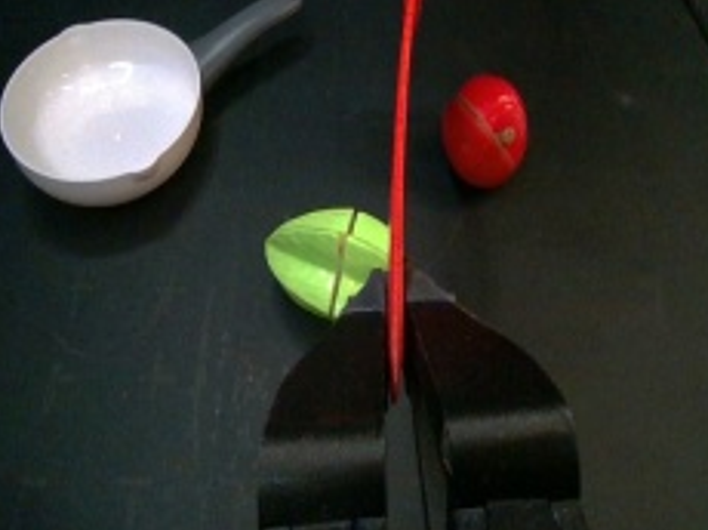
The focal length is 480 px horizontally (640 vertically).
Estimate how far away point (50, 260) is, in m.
0.278
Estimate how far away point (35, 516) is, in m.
0.217
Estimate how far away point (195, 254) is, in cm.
28.5
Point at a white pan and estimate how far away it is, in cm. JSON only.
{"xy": [103, 112], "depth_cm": 32.3}
